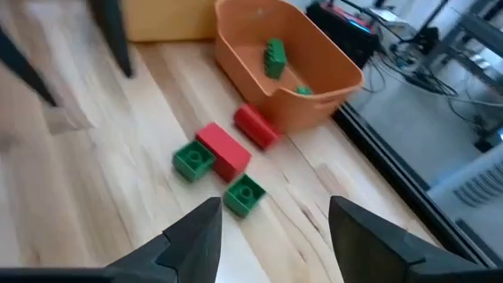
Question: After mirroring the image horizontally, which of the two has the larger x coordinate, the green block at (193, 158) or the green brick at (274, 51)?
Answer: The green block.

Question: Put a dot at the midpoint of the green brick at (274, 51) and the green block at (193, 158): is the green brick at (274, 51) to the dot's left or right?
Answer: Right.

